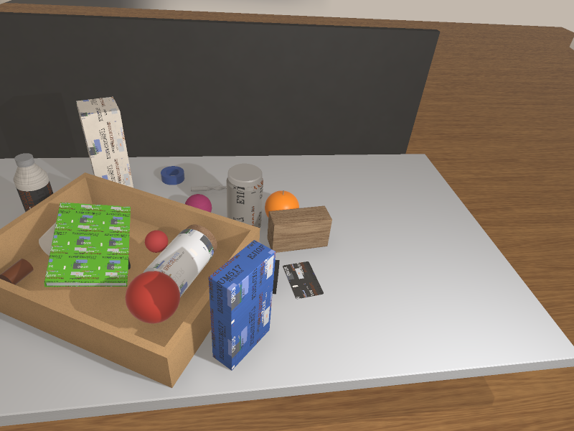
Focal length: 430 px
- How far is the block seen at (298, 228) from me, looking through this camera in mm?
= 828
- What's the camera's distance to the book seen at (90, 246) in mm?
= 736
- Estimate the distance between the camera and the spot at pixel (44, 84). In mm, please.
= 1074
